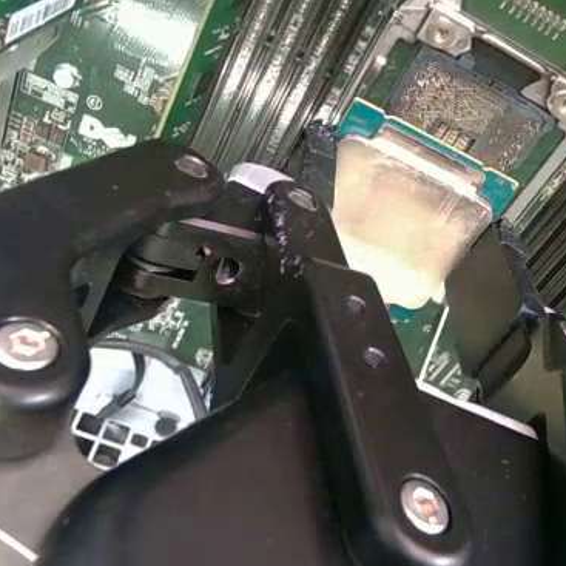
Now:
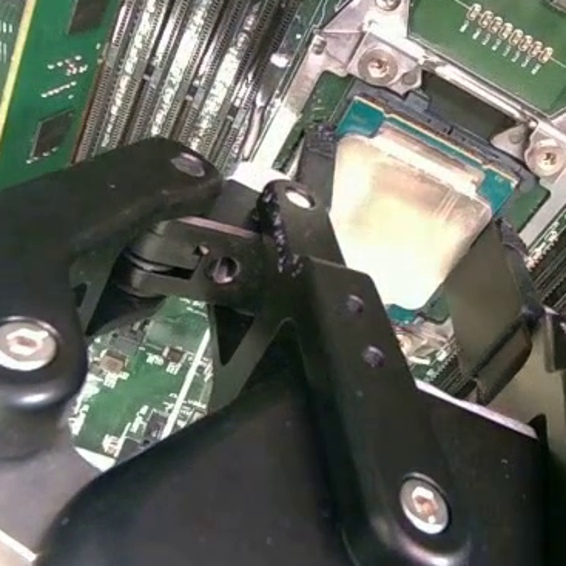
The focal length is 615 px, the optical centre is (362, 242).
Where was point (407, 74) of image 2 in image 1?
[461, 40]
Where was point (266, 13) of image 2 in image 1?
out of view
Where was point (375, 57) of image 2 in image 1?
[438, 27]
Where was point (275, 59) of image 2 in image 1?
[365, 29]
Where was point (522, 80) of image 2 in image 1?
[545, 45]
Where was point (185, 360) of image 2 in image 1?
hidden
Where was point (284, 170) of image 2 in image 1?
hidden
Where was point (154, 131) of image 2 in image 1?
[267, 87]
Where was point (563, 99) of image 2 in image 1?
out of view
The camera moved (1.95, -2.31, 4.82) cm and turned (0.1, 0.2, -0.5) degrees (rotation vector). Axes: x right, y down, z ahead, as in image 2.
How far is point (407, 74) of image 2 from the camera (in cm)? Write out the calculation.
In image 1: (461, 40)
Lens distortion: small
Without the rotation = (461, 40) rotated by (-0.1, -0.2, 0.5) degrees = (460, 42)
Shift in x = 460 − 407 = 53 px
Pixels from centre = 460 − 362 = 98 px
Depth = (focal length × move right − pixels from centre × move ahead) ÷ shift = (615 × 1.95 − 98 × 4.82) ÷ 53 = (1199.25 − 472.36) ÷ 53 = 726.89 ÷ 53 = 13.7 cm
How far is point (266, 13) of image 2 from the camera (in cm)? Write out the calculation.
In image 1: out of view, so can't triangulate
Depth ≈ 13.3 cm
